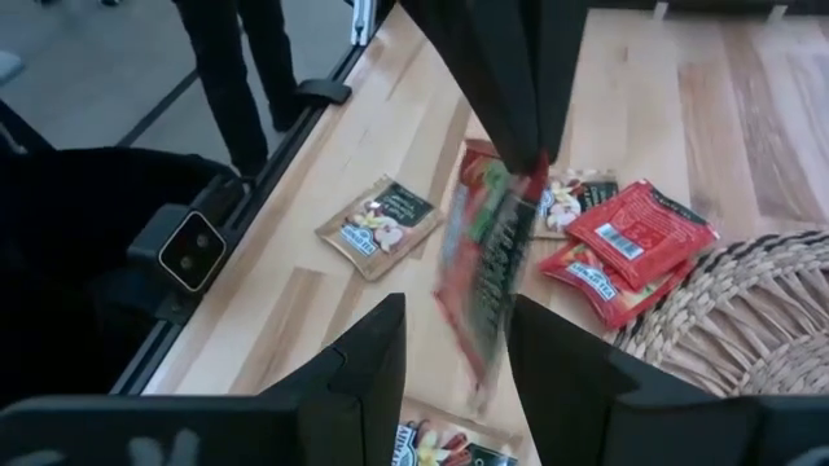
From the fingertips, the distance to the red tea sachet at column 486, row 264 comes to 14 millimetres.
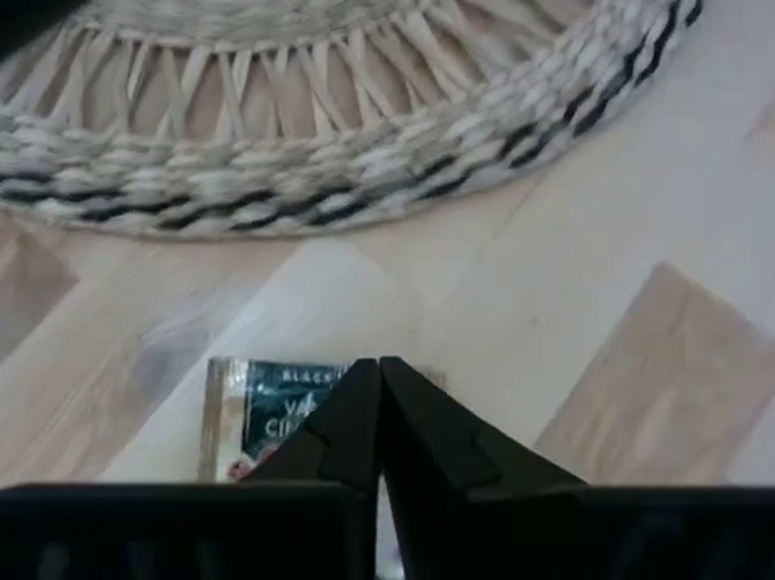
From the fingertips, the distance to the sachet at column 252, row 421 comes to 50 millimetres.
